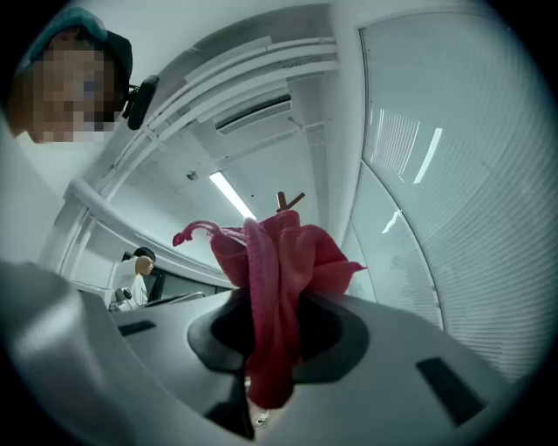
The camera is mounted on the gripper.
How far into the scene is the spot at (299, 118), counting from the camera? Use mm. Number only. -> 1415
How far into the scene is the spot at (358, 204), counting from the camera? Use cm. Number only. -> 139.3
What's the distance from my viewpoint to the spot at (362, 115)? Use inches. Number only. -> 28.1
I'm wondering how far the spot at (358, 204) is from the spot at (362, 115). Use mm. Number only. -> 939
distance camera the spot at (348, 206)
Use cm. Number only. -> 166.5
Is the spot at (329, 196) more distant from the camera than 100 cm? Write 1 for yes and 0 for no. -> 1
